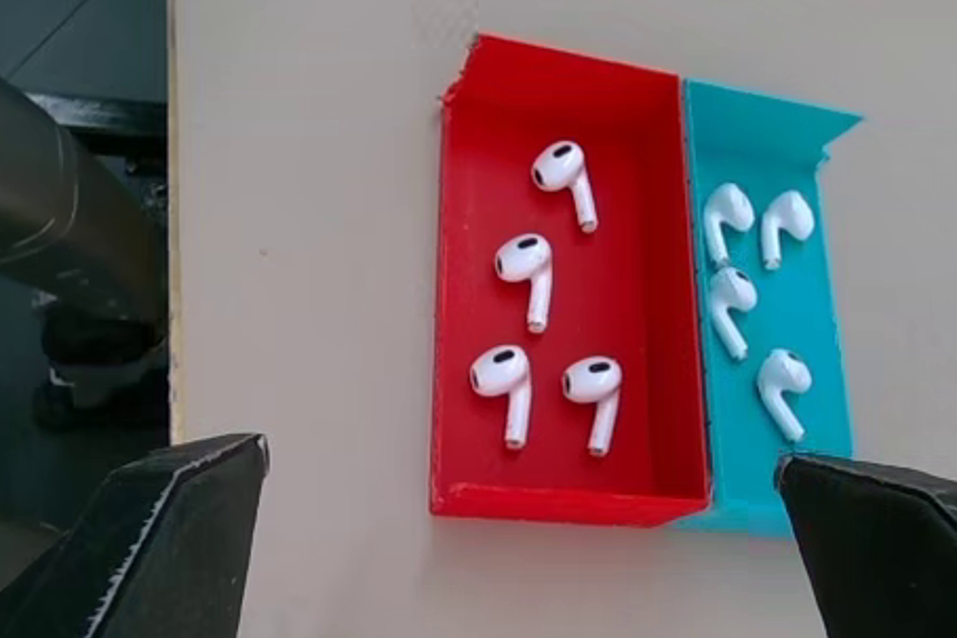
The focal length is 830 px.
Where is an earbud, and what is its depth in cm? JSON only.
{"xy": [593, 377], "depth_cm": 25.6}
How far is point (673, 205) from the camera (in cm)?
27.1
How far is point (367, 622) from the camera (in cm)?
23.1
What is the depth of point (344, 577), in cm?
23.3
